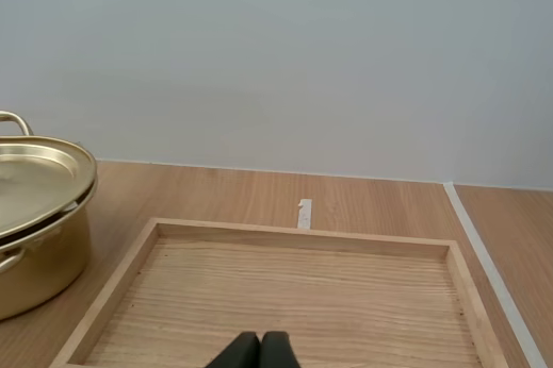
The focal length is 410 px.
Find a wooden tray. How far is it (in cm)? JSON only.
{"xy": [285, 310], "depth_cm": 29.2}
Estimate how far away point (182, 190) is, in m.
0.436
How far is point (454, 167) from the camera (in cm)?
47.1
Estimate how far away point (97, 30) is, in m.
0.401
